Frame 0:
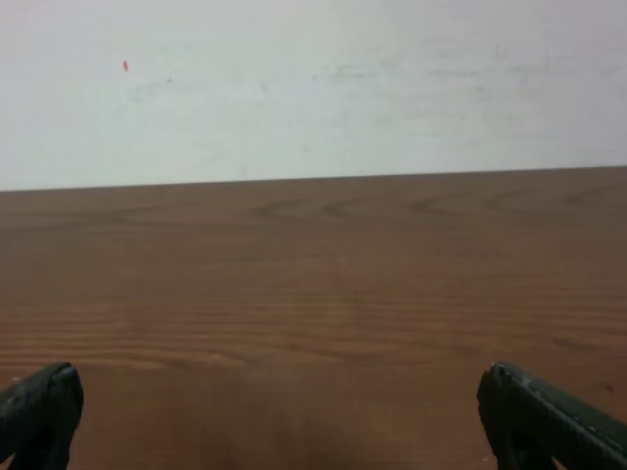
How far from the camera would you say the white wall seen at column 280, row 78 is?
I'd say 55.6 centimeters.
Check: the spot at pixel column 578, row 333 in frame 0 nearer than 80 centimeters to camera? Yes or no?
Yes
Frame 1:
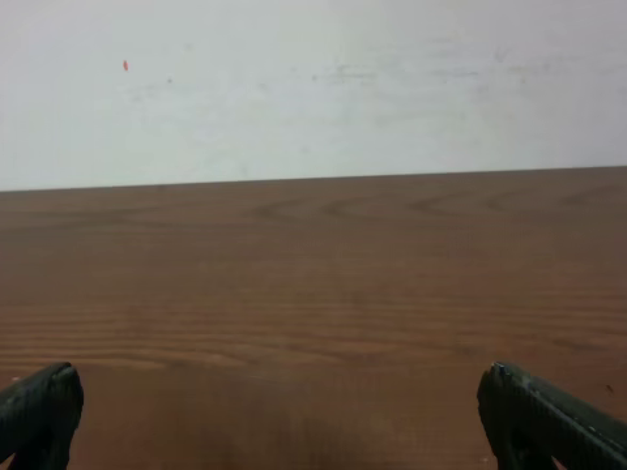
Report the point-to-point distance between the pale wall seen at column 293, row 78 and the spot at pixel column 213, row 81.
About 10.5 centimeters, straight-line.
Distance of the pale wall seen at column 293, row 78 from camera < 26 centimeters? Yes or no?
No
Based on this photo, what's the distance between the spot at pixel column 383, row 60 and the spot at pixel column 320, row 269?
roughly 30.5 centimeters
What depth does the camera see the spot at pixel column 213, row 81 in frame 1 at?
The spot at pixel column 213, row 81 in frame 1 sits about 54.8 centimeters away.
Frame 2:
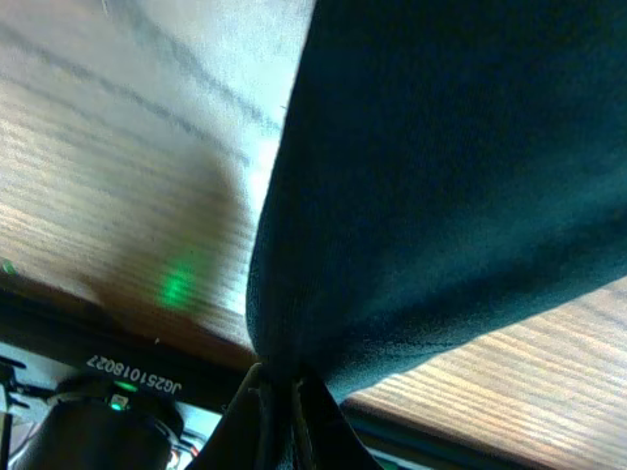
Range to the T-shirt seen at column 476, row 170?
Roughly 14.6 centimeters from the viewpoint.
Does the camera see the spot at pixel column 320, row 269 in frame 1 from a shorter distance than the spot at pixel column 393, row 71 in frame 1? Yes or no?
Yes
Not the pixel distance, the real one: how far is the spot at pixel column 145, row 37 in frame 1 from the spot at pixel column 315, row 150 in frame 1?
Looks like 26.4 centimeters.
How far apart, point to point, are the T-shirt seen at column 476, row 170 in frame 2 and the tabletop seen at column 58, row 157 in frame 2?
It's about 15.1 centimeters.
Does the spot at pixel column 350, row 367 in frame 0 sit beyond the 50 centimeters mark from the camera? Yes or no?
No
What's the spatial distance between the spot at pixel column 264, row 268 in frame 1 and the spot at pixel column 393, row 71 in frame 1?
32.5 centimeters or so.
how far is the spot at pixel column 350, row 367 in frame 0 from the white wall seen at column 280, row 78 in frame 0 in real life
Around 39.3 centimeters.
